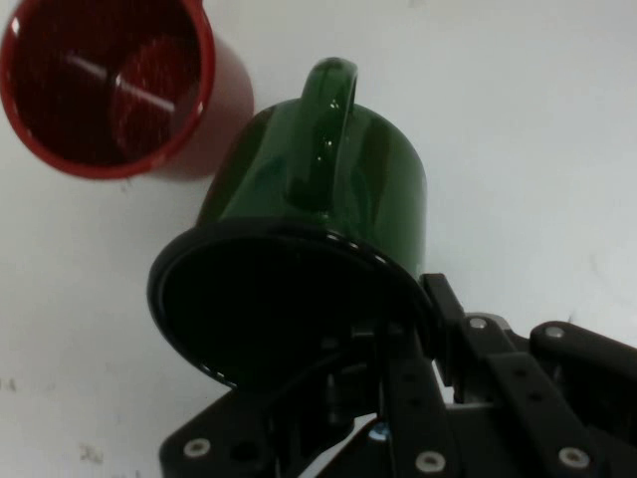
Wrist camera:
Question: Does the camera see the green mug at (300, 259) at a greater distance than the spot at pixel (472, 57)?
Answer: No

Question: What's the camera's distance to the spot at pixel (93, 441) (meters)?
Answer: The spot at pixel (93, 441) sits about 0.344 meters away.

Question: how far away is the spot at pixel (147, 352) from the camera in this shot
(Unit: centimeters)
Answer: The depth is 34.1 centimeters.

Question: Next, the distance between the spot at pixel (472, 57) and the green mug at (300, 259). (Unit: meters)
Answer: approx 0.164 meters

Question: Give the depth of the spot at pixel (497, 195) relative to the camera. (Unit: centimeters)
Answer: Approximately 31.7 centimeters.

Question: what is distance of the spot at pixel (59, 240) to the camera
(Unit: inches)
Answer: Close to 13.8 inches.

